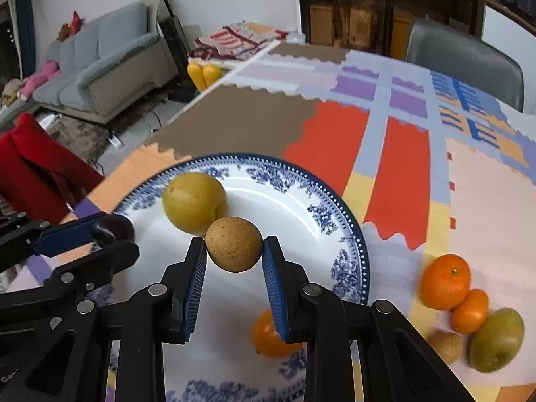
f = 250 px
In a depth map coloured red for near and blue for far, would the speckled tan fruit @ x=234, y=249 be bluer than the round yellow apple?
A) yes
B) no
B)
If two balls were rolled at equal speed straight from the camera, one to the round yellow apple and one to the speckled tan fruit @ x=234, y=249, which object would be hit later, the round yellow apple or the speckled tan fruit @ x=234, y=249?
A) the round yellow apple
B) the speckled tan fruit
A)
